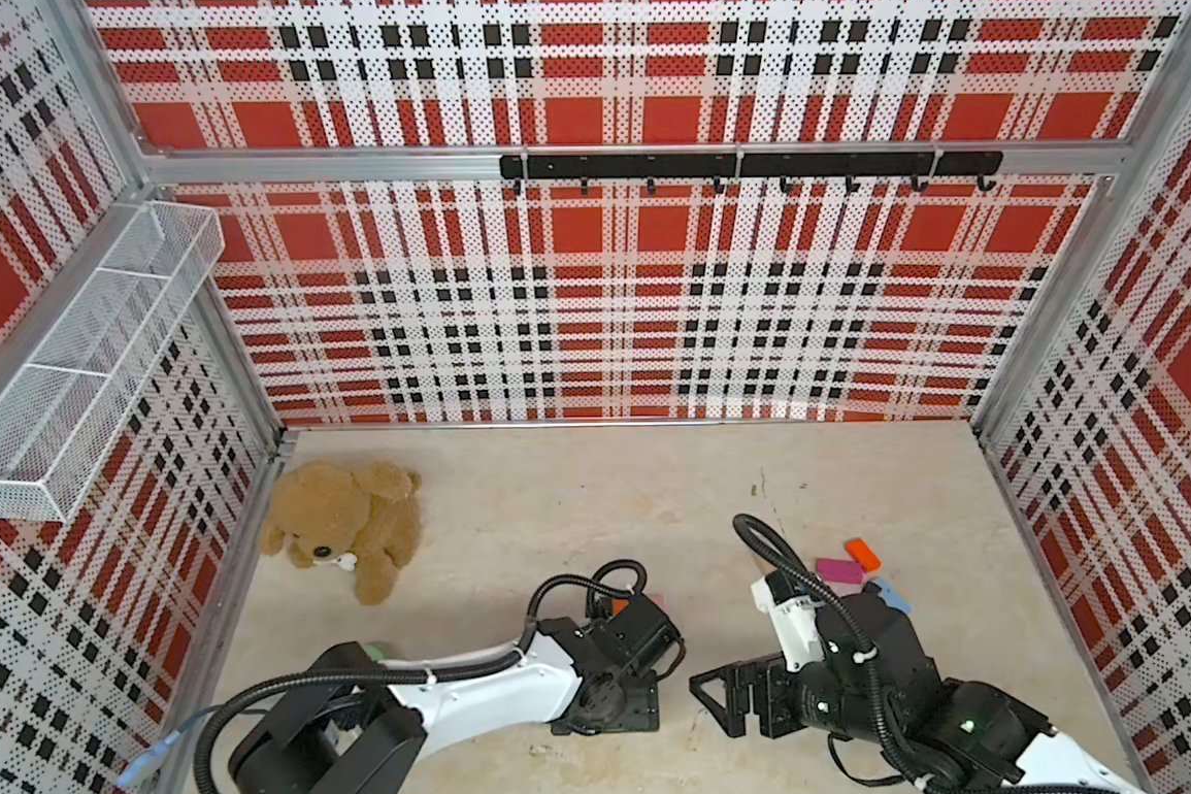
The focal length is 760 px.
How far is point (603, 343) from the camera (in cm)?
116.6
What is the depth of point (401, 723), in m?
0.47
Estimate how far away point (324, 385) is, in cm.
120.7
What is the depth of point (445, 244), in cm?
102.5
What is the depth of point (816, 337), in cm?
116.4
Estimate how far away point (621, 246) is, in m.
1.03
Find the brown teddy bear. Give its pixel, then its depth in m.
(364, 521), 0.957 m
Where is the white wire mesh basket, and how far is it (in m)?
(31, 453), 0.694 m
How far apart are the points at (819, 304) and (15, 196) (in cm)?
97.1
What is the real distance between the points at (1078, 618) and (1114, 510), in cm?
17.2
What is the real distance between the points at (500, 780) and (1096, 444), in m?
0.88
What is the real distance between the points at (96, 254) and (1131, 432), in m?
1.22
